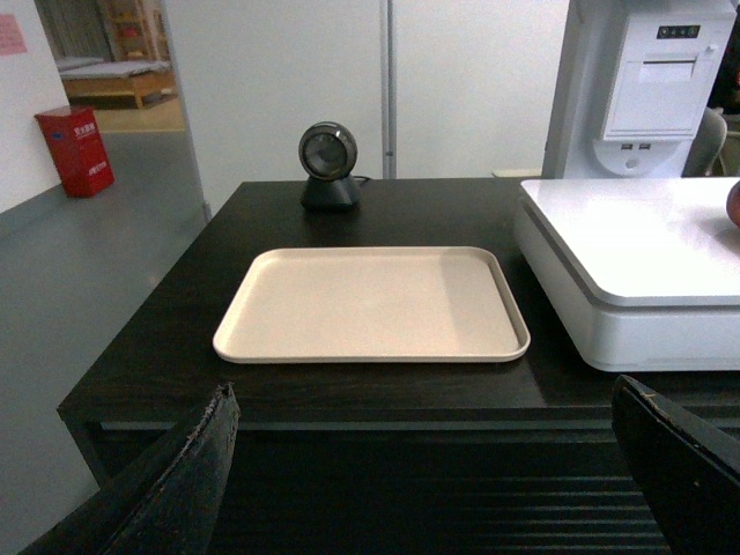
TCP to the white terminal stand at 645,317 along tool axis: 22.2 centimeters
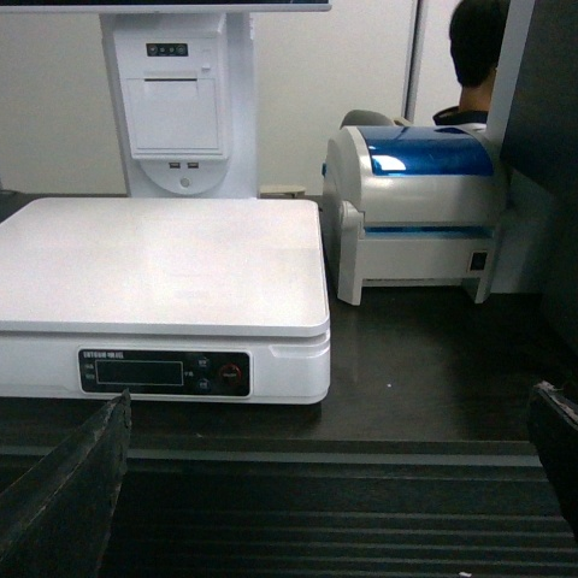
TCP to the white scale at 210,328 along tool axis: 22.5 centimeters
